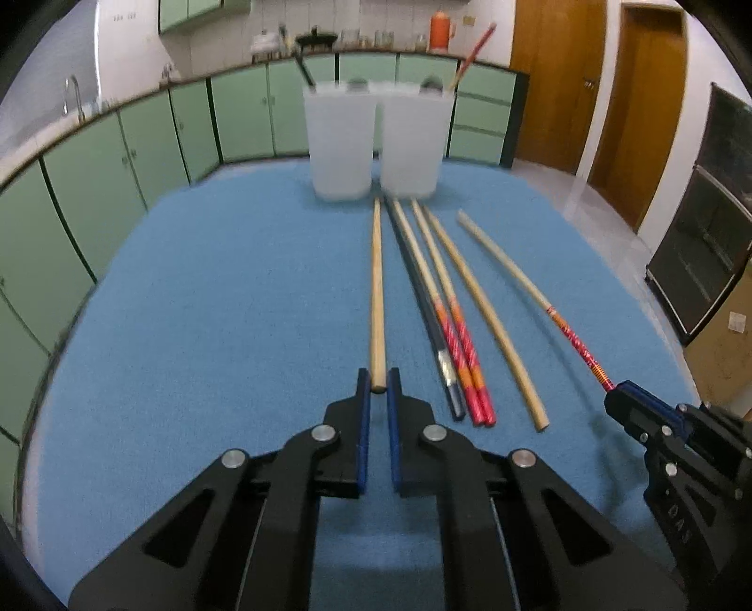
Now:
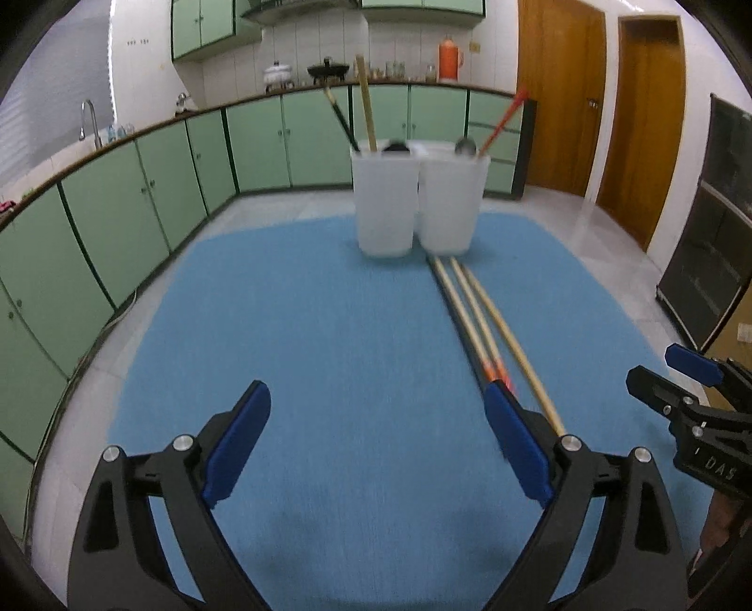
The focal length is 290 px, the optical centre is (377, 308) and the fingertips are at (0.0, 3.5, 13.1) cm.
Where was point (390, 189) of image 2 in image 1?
[345, 125]
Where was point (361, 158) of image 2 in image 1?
[315, 95]
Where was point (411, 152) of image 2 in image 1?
[370, 88]
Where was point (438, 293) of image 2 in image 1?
[393, 234]
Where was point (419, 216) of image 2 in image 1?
[378, 155]
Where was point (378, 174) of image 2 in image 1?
[332, 109]
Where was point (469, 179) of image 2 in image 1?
[433, 115]
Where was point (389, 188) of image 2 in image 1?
[344, 124]
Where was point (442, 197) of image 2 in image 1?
[403, 134]
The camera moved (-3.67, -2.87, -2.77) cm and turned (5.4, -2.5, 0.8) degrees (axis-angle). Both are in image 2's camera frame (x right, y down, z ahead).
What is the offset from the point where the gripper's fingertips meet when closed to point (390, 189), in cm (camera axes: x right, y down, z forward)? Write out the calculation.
Same point in image 1: (345, 125)
Lens distortion: too large to triangulate
Depth ≈ 28.0 cm
Right of the camera ≈ 1.3 cm
Down from the camera ≈ -12.2 cm
From the fingertips = (right, down, depth) - fingertips = (1.3, -12.2, 28.0) - (0.0, 3.5, 13.1) = (1.3, -15.7, 14.9) cm
Between the fingers? no
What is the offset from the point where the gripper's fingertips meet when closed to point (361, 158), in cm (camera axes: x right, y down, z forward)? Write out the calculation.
Same point in image 1: (315, 95)
Lens distortion: too large to triangulate
Depth ≈ 25.6 cm
Right of the camera ≈ -1.5 cm
Down from the camera ≈ -14.7 cm
From the fingertips = (right, down, depth) - fingertips = (-1.5, -14.7, 25.6) - (0.0, 3.5, 13.1) = (-1.5, -18.2, 12.5) cm
Between the fingers? no
